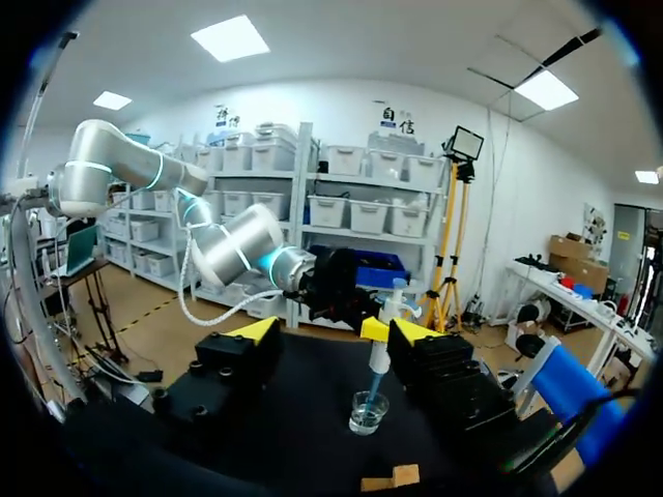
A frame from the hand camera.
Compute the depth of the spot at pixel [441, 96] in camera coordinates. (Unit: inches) 74.0 inches
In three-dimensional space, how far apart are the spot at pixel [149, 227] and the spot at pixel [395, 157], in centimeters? 306.6 centimeters
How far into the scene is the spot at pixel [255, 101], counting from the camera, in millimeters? 2088 millimeters
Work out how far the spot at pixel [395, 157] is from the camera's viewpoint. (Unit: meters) 1.585 meters
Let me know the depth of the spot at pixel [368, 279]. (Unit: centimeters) 168.1 centimeters
